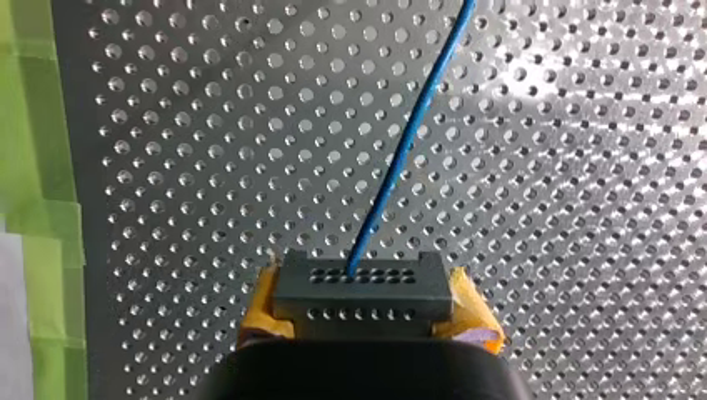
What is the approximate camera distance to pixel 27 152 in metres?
0.330

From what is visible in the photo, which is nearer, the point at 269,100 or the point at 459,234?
the point at 269,100

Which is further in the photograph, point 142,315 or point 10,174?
point 142,315

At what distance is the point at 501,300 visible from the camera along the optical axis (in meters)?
0.386

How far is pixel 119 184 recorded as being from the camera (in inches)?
13.41

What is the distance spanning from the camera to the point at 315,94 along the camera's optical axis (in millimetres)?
330

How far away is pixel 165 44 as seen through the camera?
1.033 feet

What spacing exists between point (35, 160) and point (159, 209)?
3.27 inches

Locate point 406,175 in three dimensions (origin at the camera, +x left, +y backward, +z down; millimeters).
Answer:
(-35, -351, -27)

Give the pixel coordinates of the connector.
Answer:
[359, 280]

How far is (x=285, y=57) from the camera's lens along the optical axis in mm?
321

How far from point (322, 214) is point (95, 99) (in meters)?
0.164

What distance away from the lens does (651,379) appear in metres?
0.418

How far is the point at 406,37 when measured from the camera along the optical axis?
0.323m

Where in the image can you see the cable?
[409,142]

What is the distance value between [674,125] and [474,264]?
0.168 metres

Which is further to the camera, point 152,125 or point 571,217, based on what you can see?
point 571,217

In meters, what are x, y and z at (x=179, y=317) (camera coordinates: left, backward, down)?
(0.131, -0.374, 0.077)

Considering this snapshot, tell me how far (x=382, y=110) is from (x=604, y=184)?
169 millimetres
